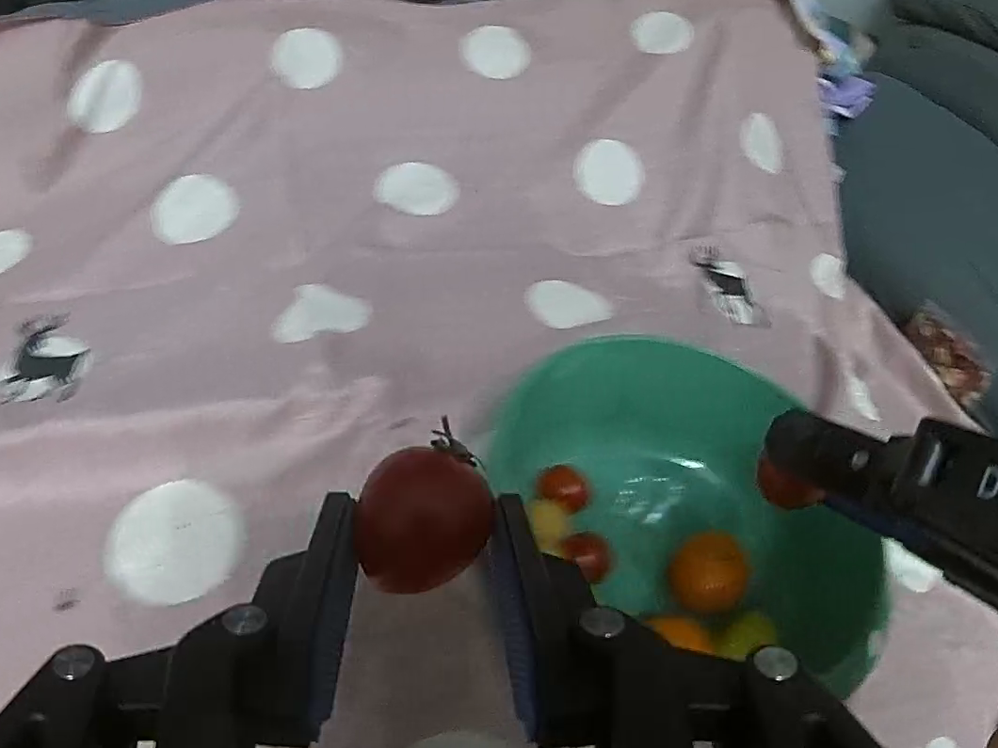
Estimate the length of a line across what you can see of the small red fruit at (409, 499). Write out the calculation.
Real span ≈ 2.8 cm
Endpoints: (384, 459), (456, 575)
Span in the image = √((456 - 384)² + (575 - 459)²) = 137 px
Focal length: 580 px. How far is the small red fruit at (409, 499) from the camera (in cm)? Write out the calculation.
Distance = focal length · real span / span in the image = 580 · 2.8 / 137 = 11.9 cm
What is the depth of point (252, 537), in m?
0.266
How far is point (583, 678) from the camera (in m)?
0.071
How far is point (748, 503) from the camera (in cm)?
29.9
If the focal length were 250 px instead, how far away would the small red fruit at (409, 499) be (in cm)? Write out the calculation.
Distance = focal length · real span / span in the image = 250 · 2.8 / 137 = 5.1 cm
